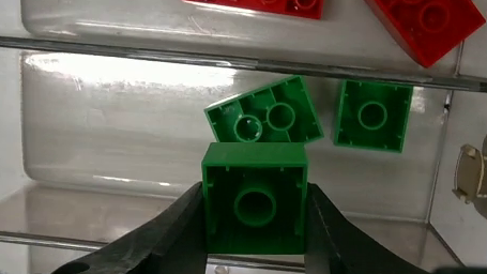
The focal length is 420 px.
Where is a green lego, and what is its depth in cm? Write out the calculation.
Location: (255, 182)
Edge pixels: (254, 145), (254, 254)
Span in pixels = 254 - 145 = 109 px
Physical span ≈ 3.6 cm
Distance = focal length × physical span / span in pixels = 420 × 3.6 / 109 = 13.9 cm
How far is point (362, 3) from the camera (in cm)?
20.5
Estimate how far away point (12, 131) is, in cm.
22.3
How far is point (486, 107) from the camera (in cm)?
18.0
